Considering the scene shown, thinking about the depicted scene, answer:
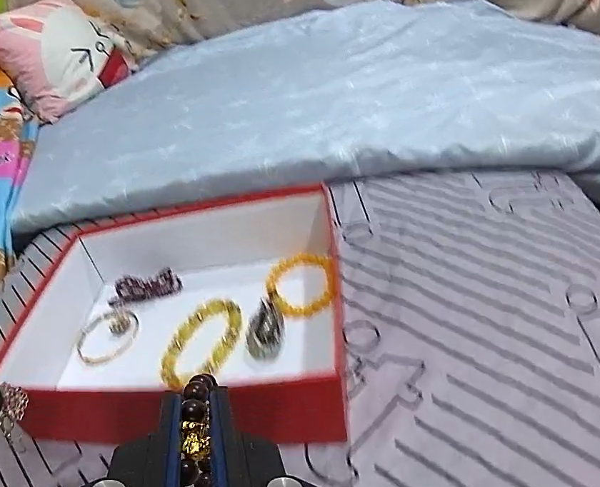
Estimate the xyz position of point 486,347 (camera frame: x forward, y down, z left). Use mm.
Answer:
(271, 63, -127)

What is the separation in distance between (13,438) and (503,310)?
376 mm

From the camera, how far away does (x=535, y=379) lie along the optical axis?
0.797 feet

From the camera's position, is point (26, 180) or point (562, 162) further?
point (26, 180)

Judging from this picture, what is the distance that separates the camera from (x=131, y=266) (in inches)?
15.33

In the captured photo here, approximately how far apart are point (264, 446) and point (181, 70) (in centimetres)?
102.5

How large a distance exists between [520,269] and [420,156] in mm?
175

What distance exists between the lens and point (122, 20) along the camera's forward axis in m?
1.072

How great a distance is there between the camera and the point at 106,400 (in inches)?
8.41

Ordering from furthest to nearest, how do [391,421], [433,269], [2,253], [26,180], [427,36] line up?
[427,36] > [26,180] > [2,253] > [433,269] > [391,421]

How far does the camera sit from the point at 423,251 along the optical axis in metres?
0.361

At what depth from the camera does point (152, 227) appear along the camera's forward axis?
0.366 metres

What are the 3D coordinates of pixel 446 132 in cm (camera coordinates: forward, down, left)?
(47.3, -12.6, -17.0)

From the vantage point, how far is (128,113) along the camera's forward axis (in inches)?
30.10

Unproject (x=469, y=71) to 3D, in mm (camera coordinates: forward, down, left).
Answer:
(641, -276, -284)

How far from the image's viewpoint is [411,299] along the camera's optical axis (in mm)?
320

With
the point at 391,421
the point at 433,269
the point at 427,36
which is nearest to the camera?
the point at 391,421

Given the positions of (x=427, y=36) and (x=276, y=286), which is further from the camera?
(x=427, y=36)

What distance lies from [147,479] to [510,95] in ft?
2.061

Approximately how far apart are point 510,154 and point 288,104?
0.315 meters

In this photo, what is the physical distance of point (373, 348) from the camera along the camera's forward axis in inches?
11.41

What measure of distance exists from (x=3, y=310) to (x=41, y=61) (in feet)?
2.395

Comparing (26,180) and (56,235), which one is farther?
(26,180)
